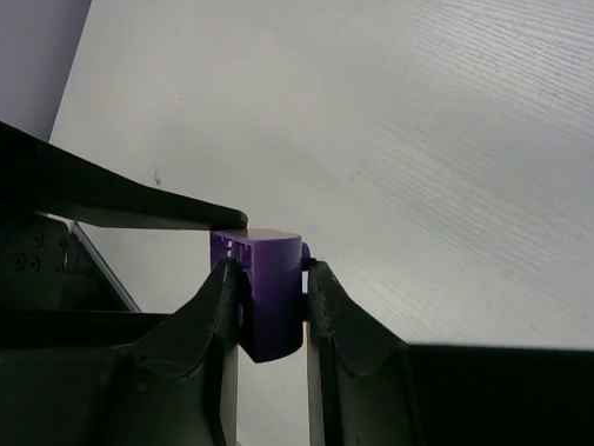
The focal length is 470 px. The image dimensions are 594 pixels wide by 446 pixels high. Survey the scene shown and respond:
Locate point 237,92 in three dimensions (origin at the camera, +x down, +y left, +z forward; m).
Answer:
(-0.125, 0.057, 0.435)

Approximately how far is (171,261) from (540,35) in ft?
1.259

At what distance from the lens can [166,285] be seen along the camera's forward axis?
1.620 feet

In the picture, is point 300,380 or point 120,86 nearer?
point 300,380

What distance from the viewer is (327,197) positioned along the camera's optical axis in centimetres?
37.0

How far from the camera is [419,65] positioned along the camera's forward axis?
325 mm

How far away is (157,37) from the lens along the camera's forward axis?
1.697 ft

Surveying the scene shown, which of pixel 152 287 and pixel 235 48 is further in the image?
pixel 152 287

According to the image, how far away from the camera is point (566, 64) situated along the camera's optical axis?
270 millimetres

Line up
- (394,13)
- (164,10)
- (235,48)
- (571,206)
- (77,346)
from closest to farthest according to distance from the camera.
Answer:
1. (77,346)
2. (571,206)
3. (394,13)
4. (235,48)
5. (164,10)

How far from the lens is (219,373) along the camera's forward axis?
0.072m

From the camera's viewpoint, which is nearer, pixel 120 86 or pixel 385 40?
pixel 385 40

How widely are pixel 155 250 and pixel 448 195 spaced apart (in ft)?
1.072

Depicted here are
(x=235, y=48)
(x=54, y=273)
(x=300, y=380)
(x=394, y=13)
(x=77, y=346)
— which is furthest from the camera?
(x=235, y=48)

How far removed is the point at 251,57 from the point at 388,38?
0.463ft

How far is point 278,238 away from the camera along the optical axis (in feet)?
0.424

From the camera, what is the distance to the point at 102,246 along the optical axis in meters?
0.579

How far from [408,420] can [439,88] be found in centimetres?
31.4

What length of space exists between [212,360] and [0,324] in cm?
8.8

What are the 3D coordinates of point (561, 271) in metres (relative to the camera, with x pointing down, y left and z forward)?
(0.027, -0.151, 0.271)

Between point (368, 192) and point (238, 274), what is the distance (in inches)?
9.17

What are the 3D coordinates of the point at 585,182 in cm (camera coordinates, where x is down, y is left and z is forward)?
(-2.3, -16.1, 26.4)

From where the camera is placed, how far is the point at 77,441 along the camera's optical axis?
0.032m
